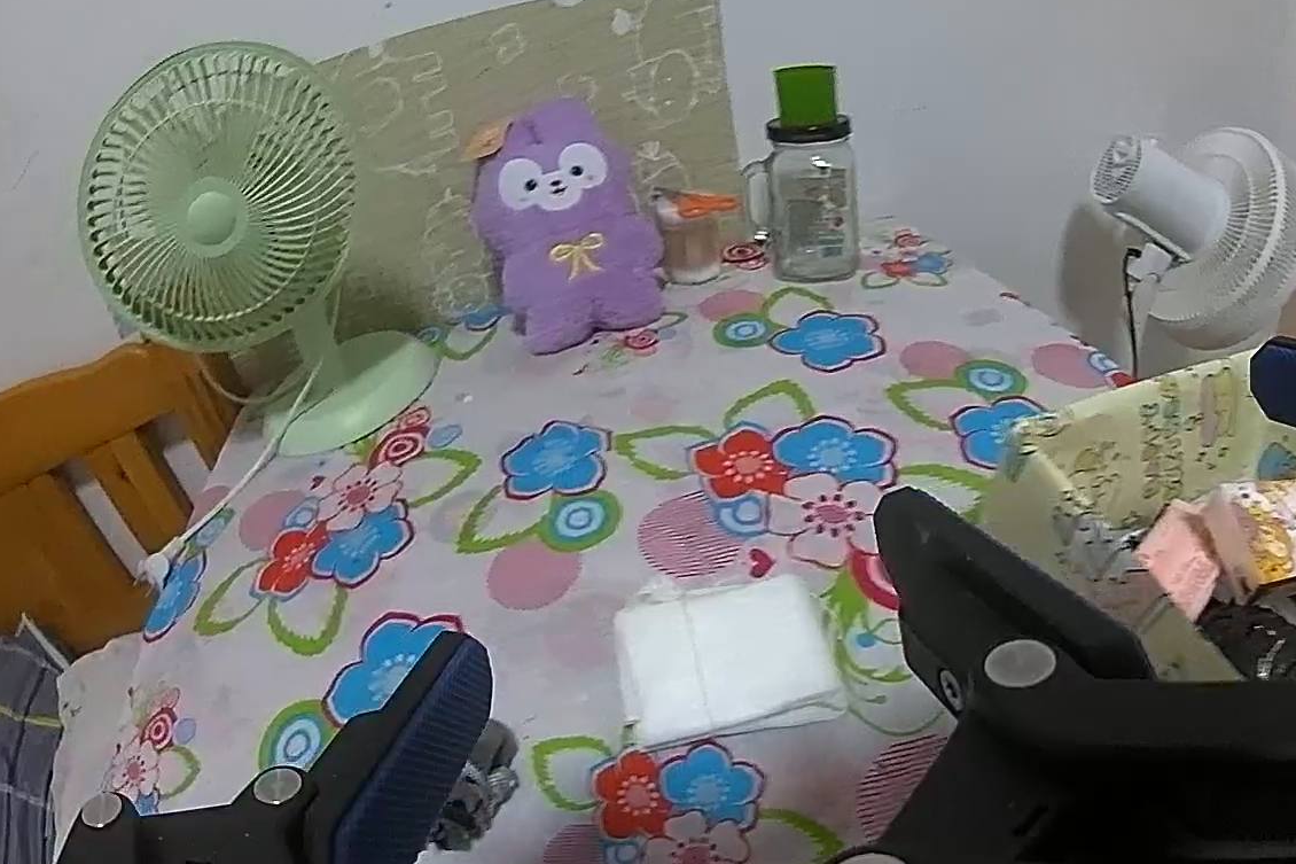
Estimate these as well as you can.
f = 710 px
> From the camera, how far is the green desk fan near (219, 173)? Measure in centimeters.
Close to 31.9 centimeters.
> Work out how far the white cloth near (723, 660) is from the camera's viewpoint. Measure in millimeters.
Close to 278 millimeters.
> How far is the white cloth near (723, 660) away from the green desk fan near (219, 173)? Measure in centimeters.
approx 40.8 centimeters
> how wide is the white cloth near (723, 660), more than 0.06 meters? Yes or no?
yes
